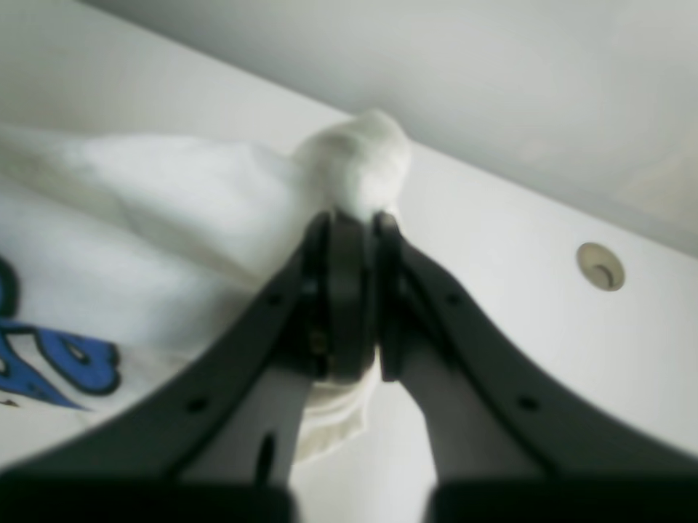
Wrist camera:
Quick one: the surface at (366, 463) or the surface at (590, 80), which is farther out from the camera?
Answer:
the surface at (590, 80)
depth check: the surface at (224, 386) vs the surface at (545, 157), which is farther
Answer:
the surface at (545, 157)
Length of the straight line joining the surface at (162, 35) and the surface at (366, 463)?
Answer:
roughly 567 millimeters
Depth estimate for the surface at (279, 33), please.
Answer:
roughly 483 millimeters
